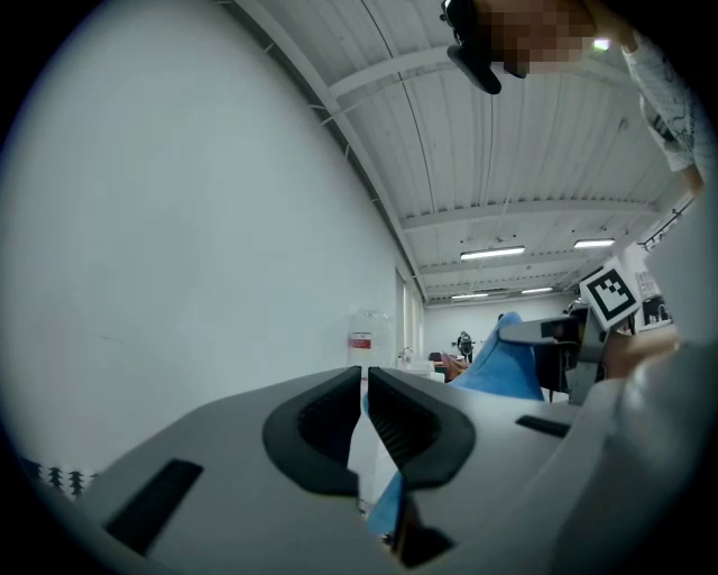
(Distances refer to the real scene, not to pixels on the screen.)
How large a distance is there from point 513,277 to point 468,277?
1569 millimetres

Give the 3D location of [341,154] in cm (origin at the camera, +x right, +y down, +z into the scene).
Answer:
(-18.1, -121.5, 131.6)

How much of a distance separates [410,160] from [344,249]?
1266 mm

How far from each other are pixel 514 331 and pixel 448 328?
5.45m

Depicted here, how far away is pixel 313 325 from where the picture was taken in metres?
0.83

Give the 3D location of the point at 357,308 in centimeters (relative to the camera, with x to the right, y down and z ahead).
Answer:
(-3.2, 16.0, 129.9)

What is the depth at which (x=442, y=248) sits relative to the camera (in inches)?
122.78

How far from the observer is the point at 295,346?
2.321 ft

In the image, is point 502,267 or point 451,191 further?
point 502,267

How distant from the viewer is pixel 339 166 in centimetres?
126.5

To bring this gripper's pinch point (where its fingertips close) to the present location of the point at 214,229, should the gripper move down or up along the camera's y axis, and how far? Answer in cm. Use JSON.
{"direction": "up", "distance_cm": 24.1}

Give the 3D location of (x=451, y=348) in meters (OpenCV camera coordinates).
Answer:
(2.729, 1.859, 4.652)

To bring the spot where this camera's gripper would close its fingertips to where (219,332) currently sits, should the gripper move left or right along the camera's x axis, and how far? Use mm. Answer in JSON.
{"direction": "left", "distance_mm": 447}

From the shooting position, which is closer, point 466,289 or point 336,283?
point 336,283

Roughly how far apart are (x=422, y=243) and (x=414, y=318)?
1.94 metres

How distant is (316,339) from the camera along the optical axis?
0.84 m

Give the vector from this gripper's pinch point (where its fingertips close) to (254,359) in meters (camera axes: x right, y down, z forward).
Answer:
(-0.389, 0.204, 0.410)

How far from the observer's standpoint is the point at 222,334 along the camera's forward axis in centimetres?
43.7

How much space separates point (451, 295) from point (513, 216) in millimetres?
3132

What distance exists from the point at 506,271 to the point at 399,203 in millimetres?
3773

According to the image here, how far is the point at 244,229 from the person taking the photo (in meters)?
0.54

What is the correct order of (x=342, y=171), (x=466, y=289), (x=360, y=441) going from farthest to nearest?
(x=466, y=289)
(x=342, y=171)
(x=360, y=441)

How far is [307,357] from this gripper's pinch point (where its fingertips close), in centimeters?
76.1

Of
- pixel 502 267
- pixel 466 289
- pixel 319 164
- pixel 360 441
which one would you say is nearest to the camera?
pixel 360 441

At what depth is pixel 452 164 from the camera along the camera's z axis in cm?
146.9

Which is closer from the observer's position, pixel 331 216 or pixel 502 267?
pixel 331 216

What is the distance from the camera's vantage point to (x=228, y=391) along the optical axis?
1.344 feet
